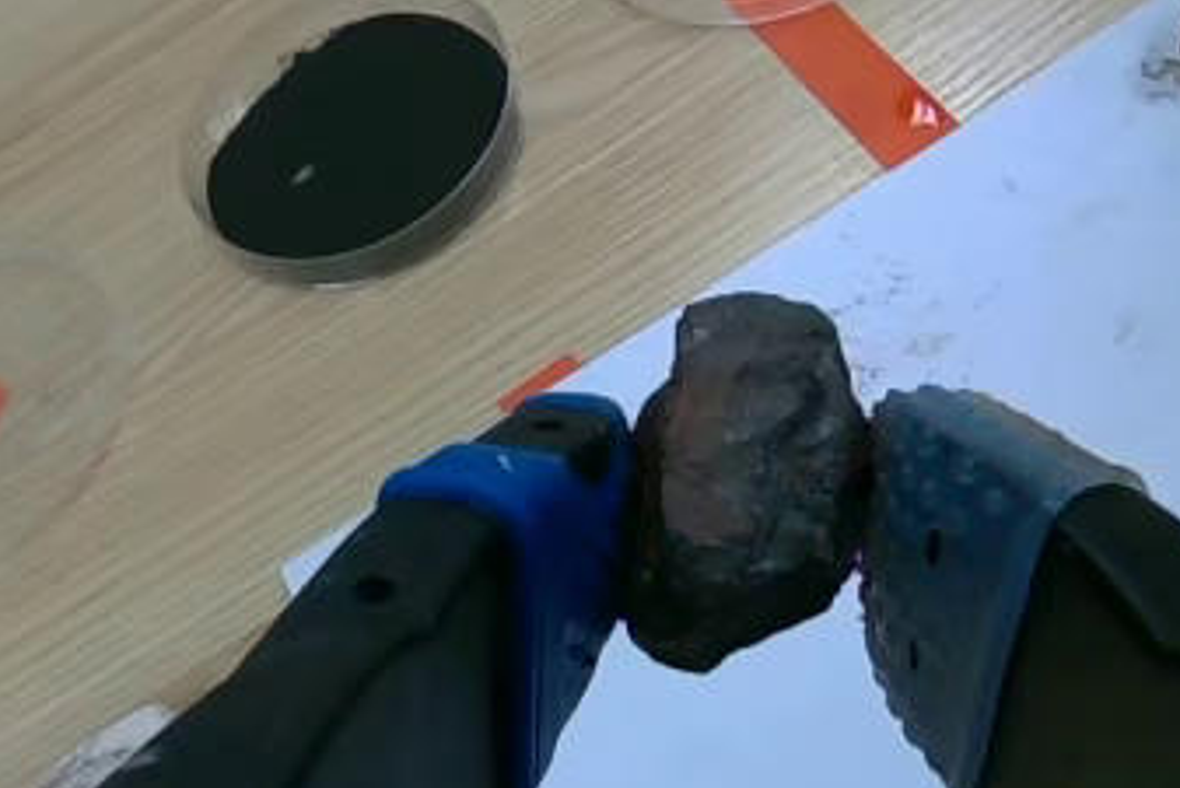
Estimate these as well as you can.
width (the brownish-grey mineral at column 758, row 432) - 2.2cm
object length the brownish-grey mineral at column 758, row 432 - 3.4cm
